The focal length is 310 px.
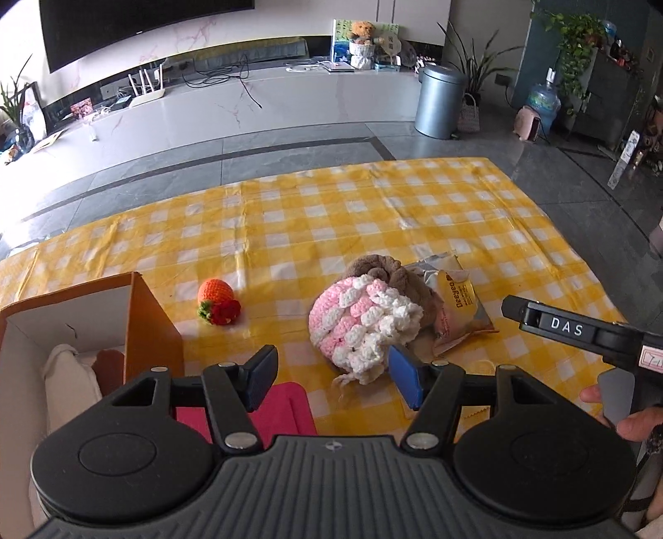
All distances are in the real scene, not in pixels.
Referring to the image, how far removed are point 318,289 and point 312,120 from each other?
1.413 meters

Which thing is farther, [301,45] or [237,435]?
[301,45]

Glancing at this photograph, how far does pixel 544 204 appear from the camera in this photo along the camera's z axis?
1212 mm

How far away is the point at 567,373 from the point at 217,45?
1.870 meters

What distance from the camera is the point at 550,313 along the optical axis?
0.479 feet

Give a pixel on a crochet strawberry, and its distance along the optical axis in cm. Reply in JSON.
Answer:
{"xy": [218, 301], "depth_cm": 30.6}

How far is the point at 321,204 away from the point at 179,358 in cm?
29.4

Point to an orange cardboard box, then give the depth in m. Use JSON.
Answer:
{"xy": [145, 315], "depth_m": 0.223}

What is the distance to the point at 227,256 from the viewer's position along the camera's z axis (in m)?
0.378

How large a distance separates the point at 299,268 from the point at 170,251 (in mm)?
184

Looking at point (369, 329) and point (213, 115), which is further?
point (213, 115)

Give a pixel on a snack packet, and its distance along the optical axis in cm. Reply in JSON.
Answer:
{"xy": [460, 303], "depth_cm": 30.6}

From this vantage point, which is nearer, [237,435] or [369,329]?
[237,435]

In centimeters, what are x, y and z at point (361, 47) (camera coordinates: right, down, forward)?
(15.0, -121.5, 130.4)

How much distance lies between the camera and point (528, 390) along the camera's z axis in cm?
7.6

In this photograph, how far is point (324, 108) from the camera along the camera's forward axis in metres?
1.452

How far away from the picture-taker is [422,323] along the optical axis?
0.297 meters

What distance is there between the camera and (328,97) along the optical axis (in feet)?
4.620

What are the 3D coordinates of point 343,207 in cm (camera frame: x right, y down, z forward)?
(1.5, -10.2, 45.2)

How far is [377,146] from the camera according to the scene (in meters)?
1.392
